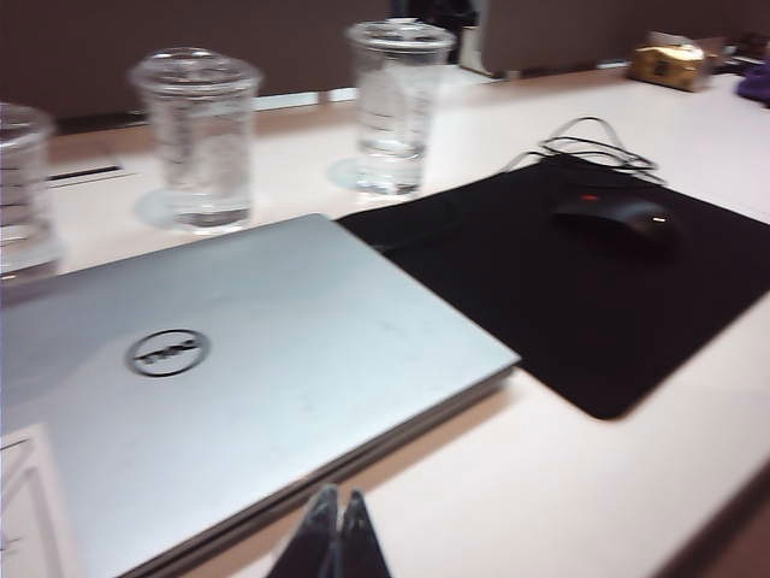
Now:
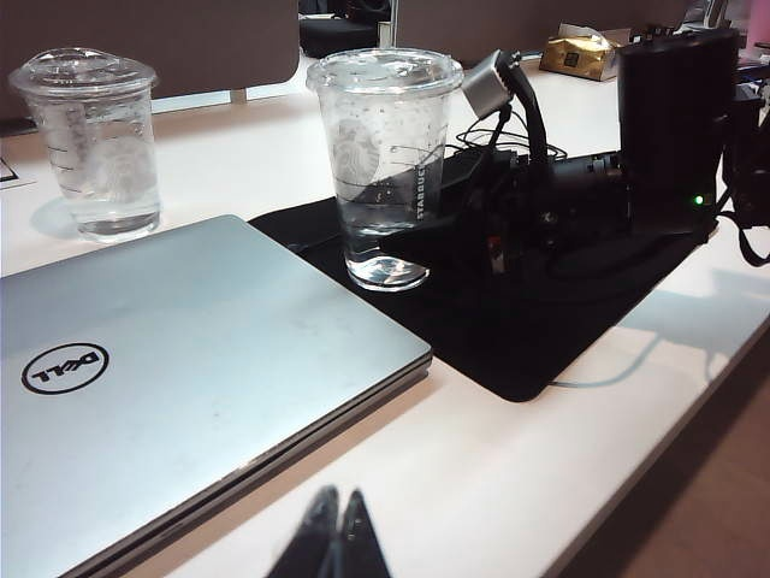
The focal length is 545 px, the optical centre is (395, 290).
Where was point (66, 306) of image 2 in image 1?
[168, 292]
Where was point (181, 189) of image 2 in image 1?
[269, 186]
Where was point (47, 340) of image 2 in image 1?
[150, 325]
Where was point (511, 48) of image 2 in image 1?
[596, 55]
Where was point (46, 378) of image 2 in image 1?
[148, 361]
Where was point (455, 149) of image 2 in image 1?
[540, 157]
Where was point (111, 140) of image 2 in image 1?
[215, 137]
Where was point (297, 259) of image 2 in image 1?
[383, 259]
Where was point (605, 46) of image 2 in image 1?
[698, 55]
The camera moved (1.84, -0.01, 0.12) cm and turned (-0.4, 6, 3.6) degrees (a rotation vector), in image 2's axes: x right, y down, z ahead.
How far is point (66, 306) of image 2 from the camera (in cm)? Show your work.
Same point in image 1: (168, 292)
Lens distortion: small
With the camera's turn undone = (168, 292) rotated by (0.4, -6, -3.6) degrees = (98, 305)
Shift in x = 98 - 66 = 32 px
Pixels from centre = 98 - 395 = -297 px
Depth = (focal length × move right - pixels from centre × move ahead) / shift = (545 × 1.84 - (-297) × 0.12) / 32 = (1002.8 - (-35.64)) / 32 = 1038.44 / 32 = 32.5 cm
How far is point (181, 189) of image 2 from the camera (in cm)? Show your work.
Same point in image 1: (269, 186)
Lens distortion: small
With the camera's turn undone = (269, 186) rotated by (0.4, -6, -3.6) degrees = (200, 189)
Shift in x = 200 - 181 = 19 px
Pixels from centre = 200 - 395 = -195 px
Depth = (focal length × move right - pixels from centre × move ahead) / shift = (545 × 1.84 - (-195) × 0.12) / 19 = (1002.8 - (-23.4)) / 19 = 1026.2 / 19 = 54.0 cm
